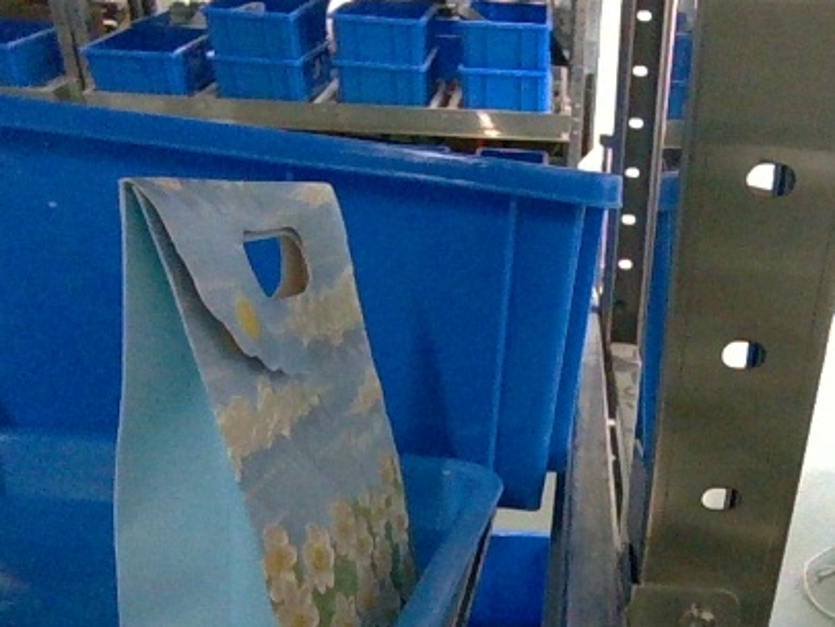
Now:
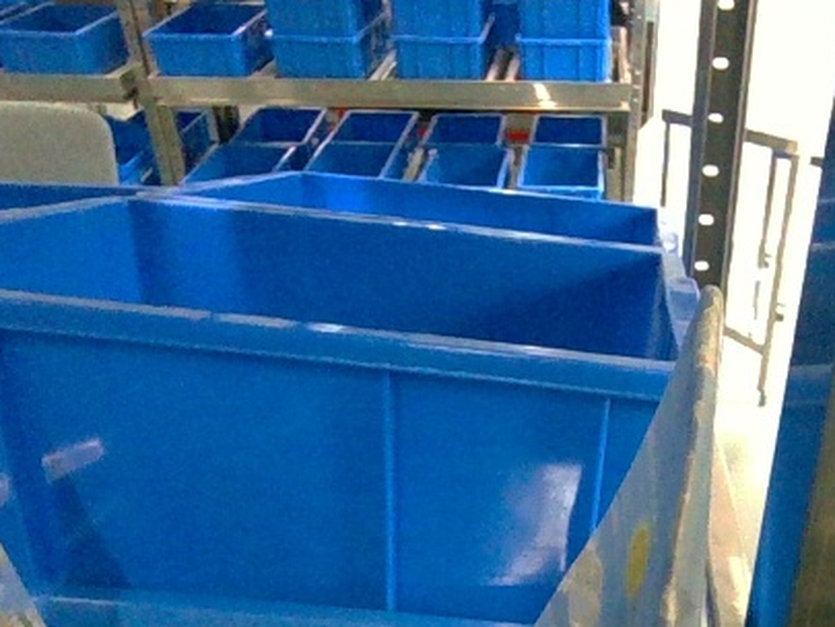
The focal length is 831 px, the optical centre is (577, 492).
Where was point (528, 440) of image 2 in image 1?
[429, 248]
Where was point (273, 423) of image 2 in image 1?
hidden
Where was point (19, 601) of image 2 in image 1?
out of view
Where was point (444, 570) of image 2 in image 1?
hidden
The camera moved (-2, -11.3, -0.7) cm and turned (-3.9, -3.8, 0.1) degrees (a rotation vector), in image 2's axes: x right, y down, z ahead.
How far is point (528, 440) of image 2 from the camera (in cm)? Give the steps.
Match in image 1: (429, 248)
Lens distortion: small
Corrected for the turn = (429, 248) rotated by (3.9, 3.8, -0.1) degrees = (482, 188)
Parallax in y = 188 − 440 = -252 px
Pixels from centre = 188 − 492 = -304 px
Depth = (focal length × move down − pixels from centre × move ahead) ÷ parallax = (831 × (-11.3) − (-304) × (-0.7)) ÷ (-252) = (-9390.3 − 212.8) ÷ (-252) = -9603.1 ÷ (-252) = 38.1 cm
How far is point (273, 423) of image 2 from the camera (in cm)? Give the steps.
Match in image 1: hidden, so can't triangulate
Estimated depth ≈ 38.3 cm
